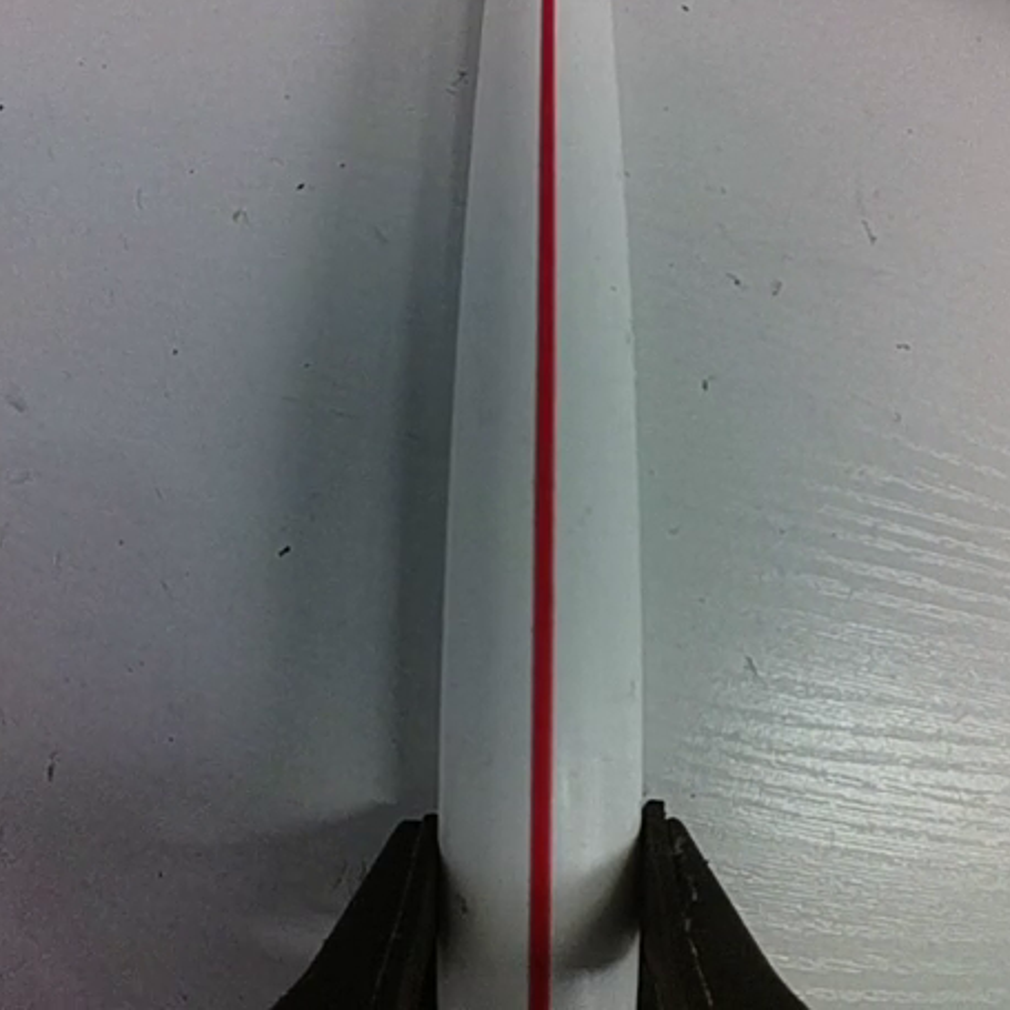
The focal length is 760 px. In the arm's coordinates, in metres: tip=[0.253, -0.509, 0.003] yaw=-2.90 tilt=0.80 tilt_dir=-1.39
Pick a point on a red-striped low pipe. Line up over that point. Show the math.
Red-striped low pipe: at (538, 782)
Where the gripper would land: (548, 843)
Offset right in the picture ≈ -0.002 m
Offset up in the picture ≈ 0.010 m
Picture right, in the arm's axes = (cos(yaw), sin(yaw)) = (cos(-2.90), sin(-2.90)) = (-0.971, -0.239)
Picture up, in the arm's axes = (-sin(yaw), cos(yaw)) = (0.239, -0.971)
Move = offset right × picture right + offset up × picture up = -0.002 × (-0.971, -0.239) + 0.010 × (0.239, -0.971) = (0.004, -0.009) m
Goal = tip + move = (0.253, -0.509) + (0.004, -0.009) = (0.257, -0.518) m
Length of the move = √(0.004² + (-0.009)²) = 0.010 m
Already lined up (within 0.02 m)? 0.010 < 0.02, so yes
